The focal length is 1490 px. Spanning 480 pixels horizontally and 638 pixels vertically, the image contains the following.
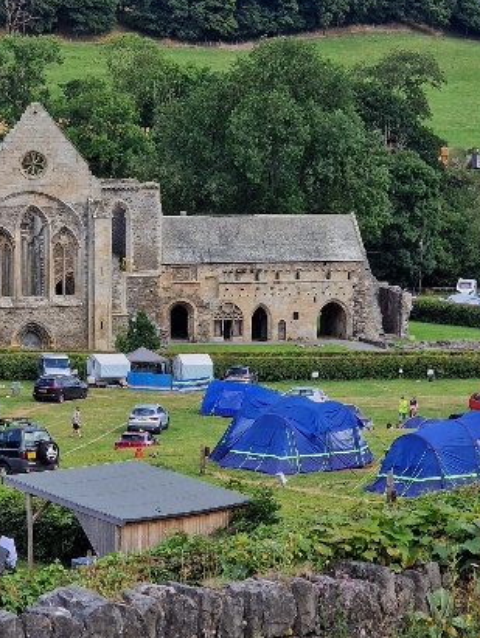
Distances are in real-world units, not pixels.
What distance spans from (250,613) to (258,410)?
32393 millimetres

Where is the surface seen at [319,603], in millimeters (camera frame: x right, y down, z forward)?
(528, 1898, 10018)

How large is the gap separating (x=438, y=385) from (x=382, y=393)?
3.27 meters

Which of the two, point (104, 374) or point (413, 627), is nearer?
point (413, 627)

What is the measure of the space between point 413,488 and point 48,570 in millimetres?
26095

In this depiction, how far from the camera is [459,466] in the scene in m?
36.7

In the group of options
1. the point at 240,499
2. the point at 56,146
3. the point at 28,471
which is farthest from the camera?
the point at 56,146

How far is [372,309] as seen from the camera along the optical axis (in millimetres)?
70839

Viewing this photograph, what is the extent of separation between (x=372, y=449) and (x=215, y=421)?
23.9ft

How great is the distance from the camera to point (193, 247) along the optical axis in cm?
7028

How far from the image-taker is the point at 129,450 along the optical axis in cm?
4120

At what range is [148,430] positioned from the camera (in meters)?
45.1

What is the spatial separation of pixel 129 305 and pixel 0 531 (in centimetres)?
4061

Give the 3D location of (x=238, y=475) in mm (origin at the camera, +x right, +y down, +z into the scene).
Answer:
(-44, 4084, 38917)

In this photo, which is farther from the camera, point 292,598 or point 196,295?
point 196,295

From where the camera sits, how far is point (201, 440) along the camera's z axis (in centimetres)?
4482

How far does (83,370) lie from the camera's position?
192 ft

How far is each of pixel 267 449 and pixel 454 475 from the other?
5846 millimetres

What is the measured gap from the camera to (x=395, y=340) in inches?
2715

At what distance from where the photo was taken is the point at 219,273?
229 feet

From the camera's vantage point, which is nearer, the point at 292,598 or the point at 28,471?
the point at 292,598

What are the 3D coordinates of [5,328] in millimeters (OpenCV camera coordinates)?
(-10525, 420, 66582)

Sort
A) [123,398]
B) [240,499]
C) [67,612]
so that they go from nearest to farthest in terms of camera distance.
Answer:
1. [67,612]
2. [240,499]
3. [123,398]
